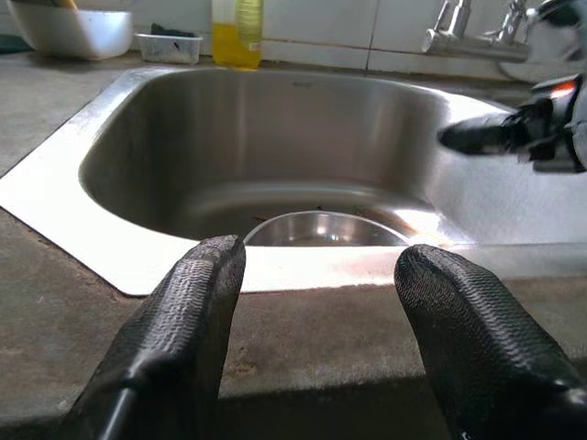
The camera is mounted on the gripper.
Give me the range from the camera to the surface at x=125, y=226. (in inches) About 5.9 inches
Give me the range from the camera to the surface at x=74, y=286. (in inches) About 4.6 inches
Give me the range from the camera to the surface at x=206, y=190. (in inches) About 20.9 inches
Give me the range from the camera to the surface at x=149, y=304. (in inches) About 2.7 inches
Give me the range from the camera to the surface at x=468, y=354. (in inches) About 2.6 inches
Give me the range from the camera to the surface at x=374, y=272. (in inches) About 5.4 inches
